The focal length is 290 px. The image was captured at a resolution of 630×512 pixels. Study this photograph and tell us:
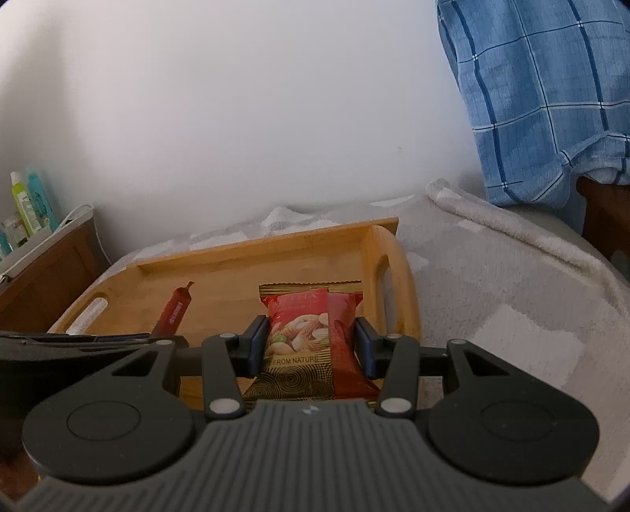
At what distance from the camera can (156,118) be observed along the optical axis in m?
0.472

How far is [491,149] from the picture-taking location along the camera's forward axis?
35.7cm

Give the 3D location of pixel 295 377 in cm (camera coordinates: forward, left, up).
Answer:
(10.1, 0.6, -4.7)

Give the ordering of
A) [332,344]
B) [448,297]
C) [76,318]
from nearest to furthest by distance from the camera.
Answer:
[332,344] < [448,297] < [76,318]

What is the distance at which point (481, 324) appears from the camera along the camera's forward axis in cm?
18.0

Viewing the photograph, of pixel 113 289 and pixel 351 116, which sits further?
pixel 351 116

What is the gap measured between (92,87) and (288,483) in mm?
741

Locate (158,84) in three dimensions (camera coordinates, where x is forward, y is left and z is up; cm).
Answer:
(43.8, 29.0, 31.4)

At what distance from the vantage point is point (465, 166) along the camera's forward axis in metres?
0.443

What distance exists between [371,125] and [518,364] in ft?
1.336

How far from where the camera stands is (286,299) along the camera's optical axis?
0.140 m

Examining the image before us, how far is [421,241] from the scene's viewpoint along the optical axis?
0.303m

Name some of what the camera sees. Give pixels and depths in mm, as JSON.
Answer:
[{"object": "nut packet", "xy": [311, 331], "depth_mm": 118}]

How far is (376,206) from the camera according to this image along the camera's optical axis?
0.449 meters

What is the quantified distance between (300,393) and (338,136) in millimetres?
436

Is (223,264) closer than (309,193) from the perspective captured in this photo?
Yes

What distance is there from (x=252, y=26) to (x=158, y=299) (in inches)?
17.24

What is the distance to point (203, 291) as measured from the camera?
296 mm
